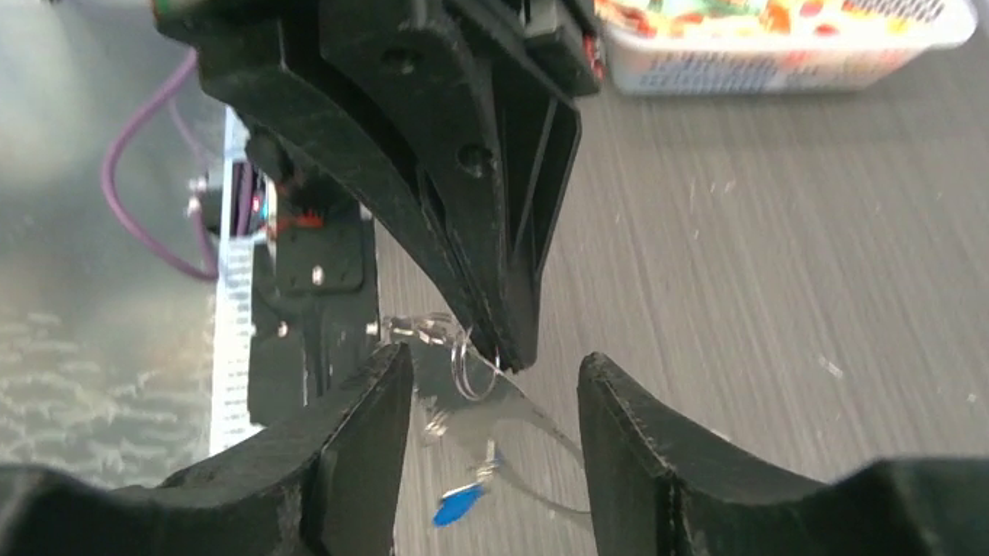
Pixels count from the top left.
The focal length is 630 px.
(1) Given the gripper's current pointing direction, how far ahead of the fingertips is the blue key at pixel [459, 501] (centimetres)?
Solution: 9.2
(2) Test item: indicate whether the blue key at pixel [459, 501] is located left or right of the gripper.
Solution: left
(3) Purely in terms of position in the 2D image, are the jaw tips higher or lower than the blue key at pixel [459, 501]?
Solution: higher
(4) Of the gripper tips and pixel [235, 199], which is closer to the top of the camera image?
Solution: pixel [235, 199]
